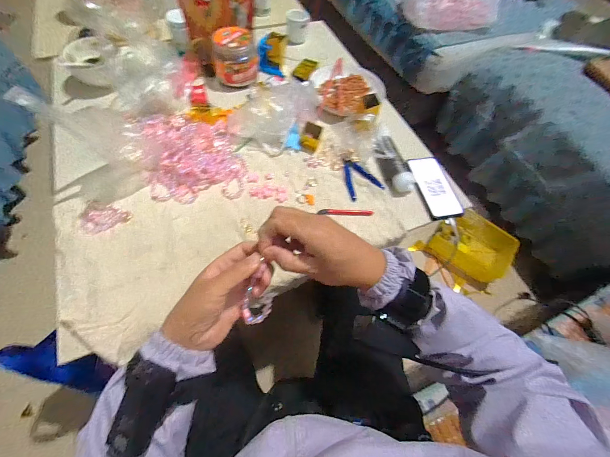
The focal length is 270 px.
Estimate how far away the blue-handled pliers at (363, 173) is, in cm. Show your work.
Edge pixels: (343, 159), (384, 189)
Actual size across the line of sight ≈ 11.1 cm
Size in the image = sqrt((384 - 343)^2 + (189 - 159)^2) = 51 px
Distance = focal length * actual size / size in the image = 270 * 11.1 / 51 = 58.8 cm
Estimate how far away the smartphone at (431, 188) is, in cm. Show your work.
Edge pixels: (420, 158), (450, 218)
Actual size across the line of sight ≈ 14.6 cm
Size in the image = sqrt((450 - 420)^2 + (218 - 158)^2) = 67 px
Distance = focal length * actual size / size in the image = 270 * 14.6 / 67 = 58.8 cm
